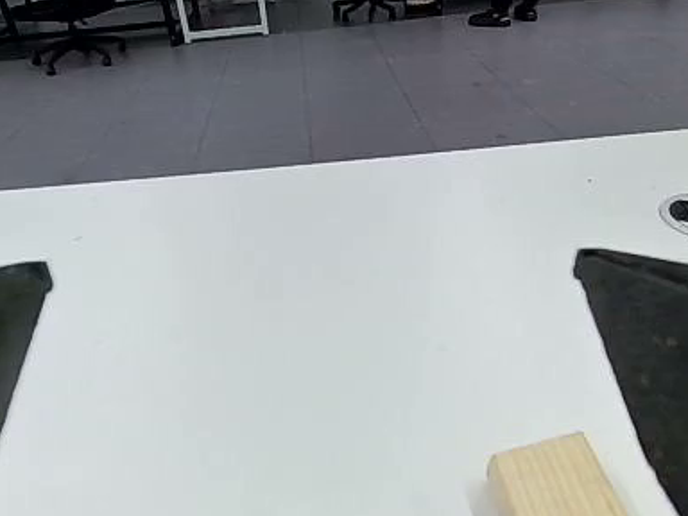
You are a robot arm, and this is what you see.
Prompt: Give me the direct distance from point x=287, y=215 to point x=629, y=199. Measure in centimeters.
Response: 25 centimeters

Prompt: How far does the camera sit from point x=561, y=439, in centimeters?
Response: 23 centimeters

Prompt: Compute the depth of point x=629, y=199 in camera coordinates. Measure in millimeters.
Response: 430 millimeters

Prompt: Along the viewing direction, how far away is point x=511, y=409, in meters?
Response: 0.27 meters

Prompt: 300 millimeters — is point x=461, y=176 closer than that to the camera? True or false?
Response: false

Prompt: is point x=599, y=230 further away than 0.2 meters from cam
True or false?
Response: true

